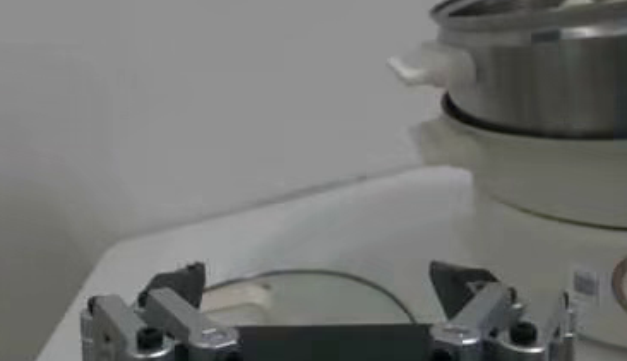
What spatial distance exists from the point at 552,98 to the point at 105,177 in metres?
0.582

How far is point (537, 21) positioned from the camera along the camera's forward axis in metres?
0.308

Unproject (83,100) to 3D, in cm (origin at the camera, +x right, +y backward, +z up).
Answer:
(-29.3, -69.6, 10.2)

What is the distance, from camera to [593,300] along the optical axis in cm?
35.5

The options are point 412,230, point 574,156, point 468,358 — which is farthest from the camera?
point 412,230

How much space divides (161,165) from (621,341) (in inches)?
21.68

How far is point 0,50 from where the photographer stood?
0.669 m

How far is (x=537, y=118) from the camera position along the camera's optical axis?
0.335 meters

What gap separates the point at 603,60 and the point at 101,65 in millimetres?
574

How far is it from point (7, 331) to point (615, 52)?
836mm

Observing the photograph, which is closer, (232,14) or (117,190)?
(232,14)

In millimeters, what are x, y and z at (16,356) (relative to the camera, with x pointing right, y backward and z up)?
(-436, -818, -258)

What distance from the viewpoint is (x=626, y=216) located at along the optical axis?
1.067 feet

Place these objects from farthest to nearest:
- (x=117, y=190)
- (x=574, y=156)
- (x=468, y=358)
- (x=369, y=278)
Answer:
(x=117, y=190), (x=369, y=278), (x=574, y=156), (x=468, y=358)

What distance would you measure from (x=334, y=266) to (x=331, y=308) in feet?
0.255

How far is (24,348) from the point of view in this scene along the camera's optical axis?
0.815 meters

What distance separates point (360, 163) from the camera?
74.6cm

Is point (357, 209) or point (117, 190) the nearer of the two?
point (357, 209)

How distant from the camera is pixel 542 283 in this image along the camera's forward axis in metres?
0.380

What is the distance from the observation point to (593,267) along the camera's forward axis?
1.139ft

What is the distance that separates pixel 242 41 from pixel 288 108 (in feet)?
0.333

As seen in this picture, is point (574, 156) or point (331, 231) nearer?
point (574, 156)

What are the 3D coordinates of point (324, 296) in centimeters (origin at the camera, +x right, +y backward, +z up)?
(0.9, -50.4, -10.1)
